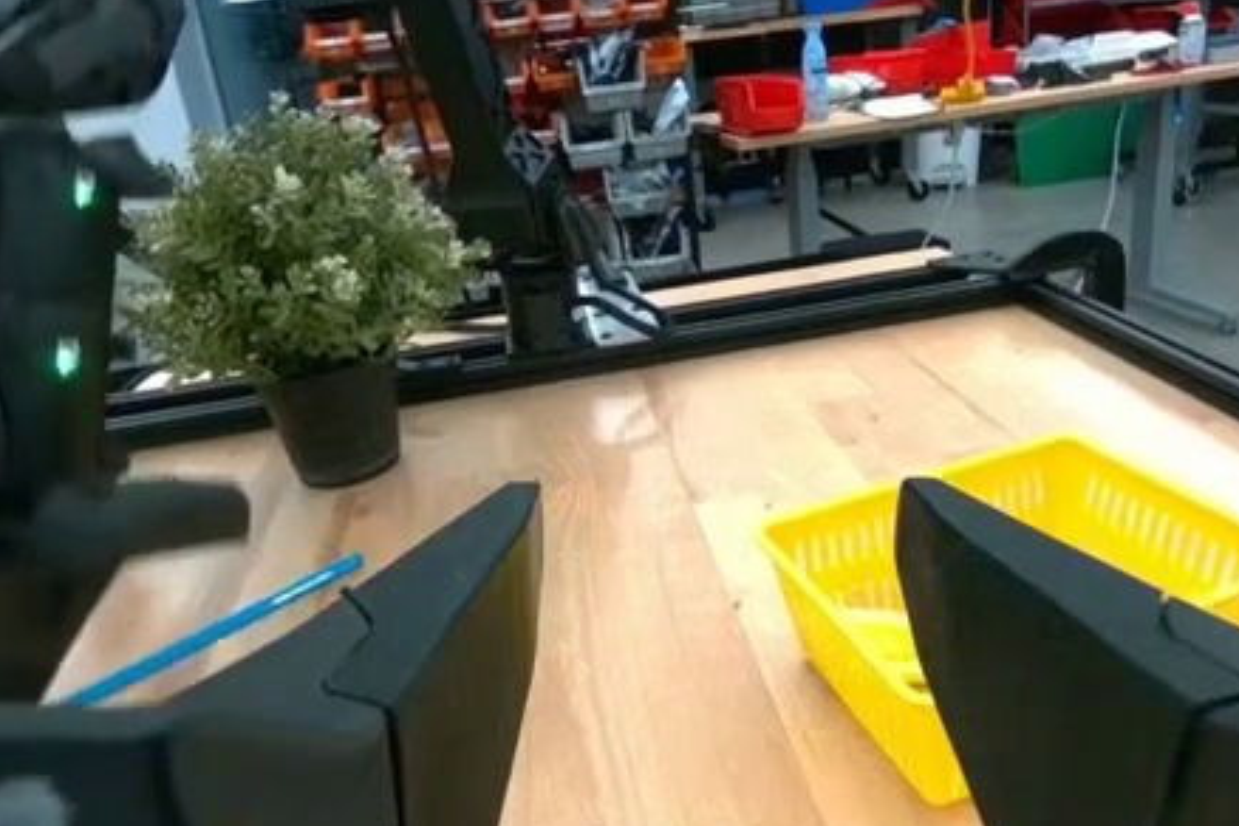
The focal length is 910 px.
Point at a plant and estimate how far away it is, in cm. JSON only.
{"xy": [306, 258], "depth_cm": 48.1}
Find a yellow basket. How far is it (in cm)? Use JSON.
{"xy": [1087, 499], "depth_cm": 37.5}
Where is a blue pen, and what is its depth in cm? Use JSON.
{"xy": [151, 666], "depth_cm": 39.0}
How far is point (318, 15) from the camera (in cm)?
230.2
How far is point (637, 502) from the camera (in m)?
0.495
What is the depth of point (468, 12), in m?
0.555
